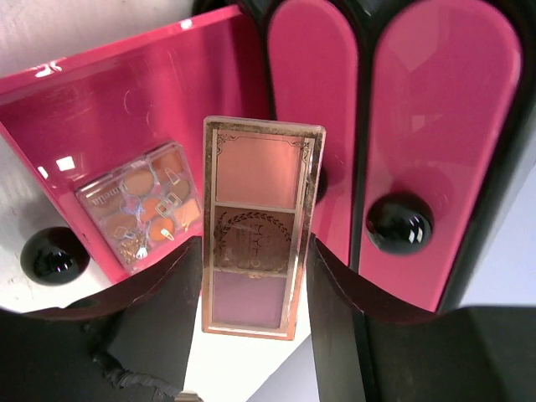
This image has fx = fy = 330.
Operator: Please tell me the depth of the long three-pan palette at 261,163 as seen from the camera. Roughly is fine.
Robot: Looking through the camera, the long three-pan palette at 261,163 is about 13 centimetres away.
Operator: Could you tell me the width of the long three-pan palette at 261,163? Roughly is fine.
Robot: The width of the long three-pan palette at 261,163 is 5 centimetres.
